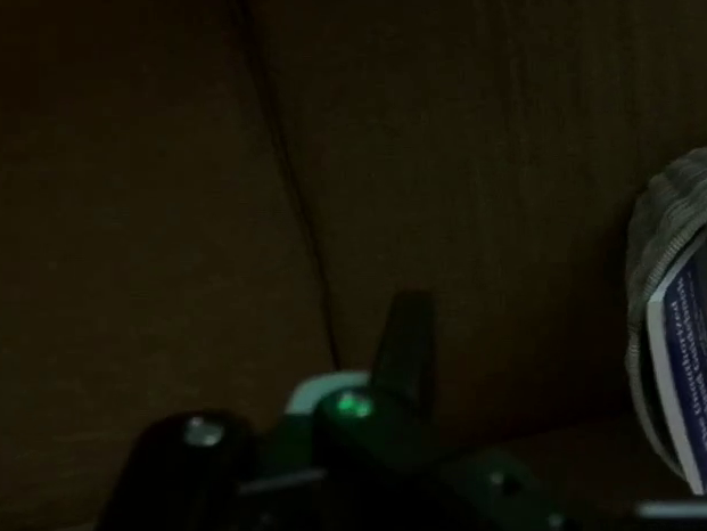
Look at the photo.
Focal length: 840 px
> I'm trying to figure out how much farther back point (503, 296) is than point (405, 403). Any idea? (in m) Just the number.
0.730
> Estimate how far from the lens point (62, 189) is. (in m) Just the number.
0.920
> Distance of point (698, 482) from camera < 0.3 m?
No
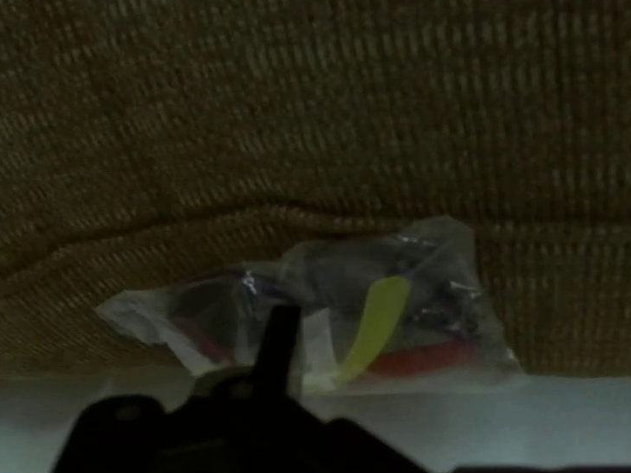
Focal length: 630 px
> Estimate how far from the lens point (89, 213) is. (in m) Just the number.
0.228
> Distance of point (285, 388) from camera < 0.05 m?
No
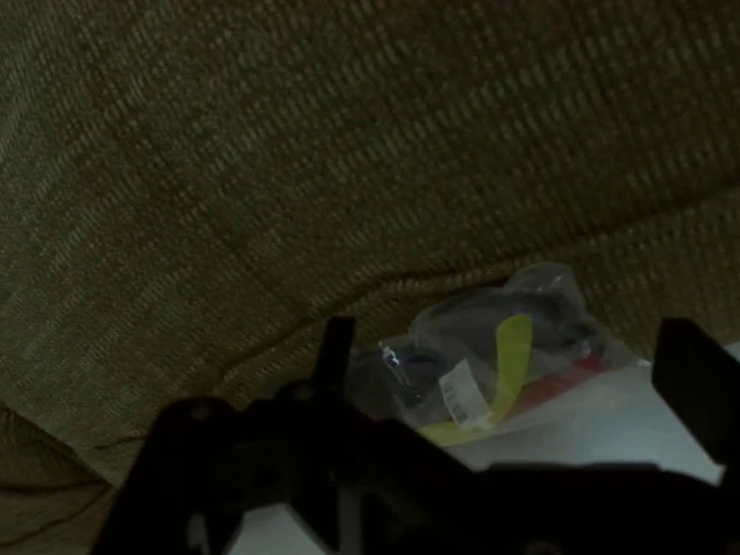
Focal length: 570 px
> Estimate how far from the lens point (348, 78) is. (in m) Just the number.
0.163
> Distance of point (653, 68) from camera < 0.096 m?
No
